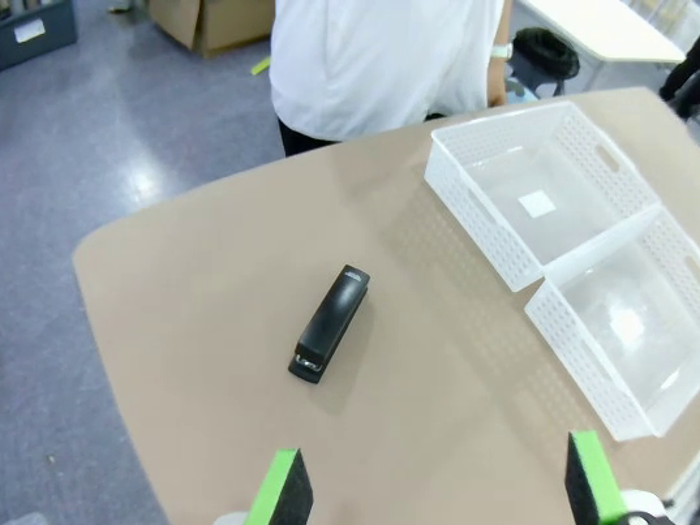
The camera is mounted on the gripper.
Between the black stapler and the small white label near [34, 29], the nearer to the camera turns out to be the black stapler.
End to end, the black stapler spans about 5 inches.
